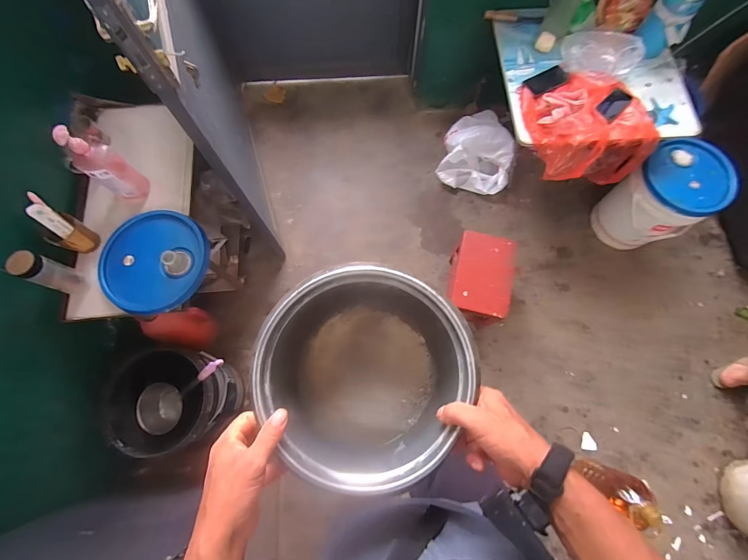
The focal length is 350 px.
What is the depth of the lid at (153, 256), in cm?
98.7
